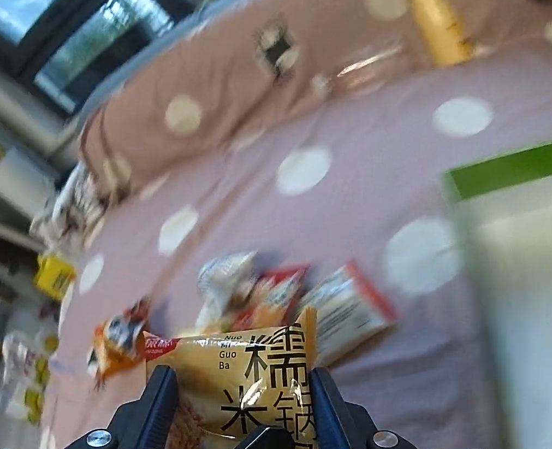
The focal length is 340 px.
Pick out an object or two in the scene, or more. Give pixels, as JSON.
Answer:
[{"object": "green-rimmed tray", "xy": [545, 161]}]

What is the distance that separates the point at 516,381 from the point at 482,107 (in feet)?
0.968

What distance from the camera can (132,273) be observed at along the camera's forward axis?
1.455 feet

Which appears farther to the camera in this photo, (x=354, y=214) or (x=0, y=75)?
(x=0, y=75)

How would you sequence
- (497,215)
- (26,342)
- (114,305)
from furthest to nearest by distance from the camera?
1. (26,342)
2. (114,305)
3. (497,215)

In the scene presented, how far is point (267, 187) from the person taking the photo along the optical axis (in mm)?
409

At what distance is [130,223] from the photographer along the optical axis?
0.545m

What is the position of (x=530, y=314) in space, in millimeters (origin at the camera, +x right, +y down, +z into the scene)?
(181, 51, 182)

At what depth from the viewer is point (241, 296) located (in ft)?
0.972

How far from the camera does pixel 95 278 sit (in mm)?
495

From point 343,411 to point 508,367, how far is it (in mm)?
168

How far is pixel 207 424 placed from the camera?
3.74 inches

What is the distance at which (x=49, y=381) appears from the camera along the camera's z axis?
1.300 feet

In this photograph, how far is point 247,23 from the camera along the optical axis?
47.2cm

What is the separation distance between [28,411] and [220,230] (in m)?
0.834

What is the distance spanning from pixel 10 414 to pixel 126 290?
29.46 inches

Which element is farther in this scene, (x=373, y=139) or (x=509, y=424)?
(x=373, y=139)

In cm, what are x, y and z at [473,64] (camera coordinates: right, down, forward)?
(27.5, -23.6, 37.6)
